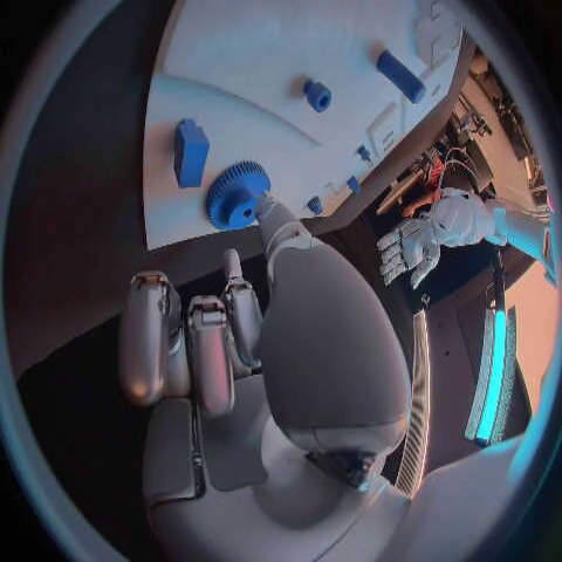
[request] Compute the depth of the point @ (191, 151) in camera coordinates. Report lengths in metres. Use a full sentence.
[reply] Relative to the camera, the point @ (191, 151) sits at a depth of 0.056 m.
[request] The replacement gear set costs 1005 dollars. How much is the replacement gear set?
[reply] The replacement gear set costs 1005 dollars.
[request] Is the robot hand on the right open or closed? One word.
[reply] Open
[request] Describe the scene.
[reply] A grey robotic hand reaches toward a white board holding several blue parts, including a toothed gear. Another robotic hand is visible on the right, with its palm open. The view is circular, with dark edges around it.
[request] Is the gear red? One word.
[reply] No
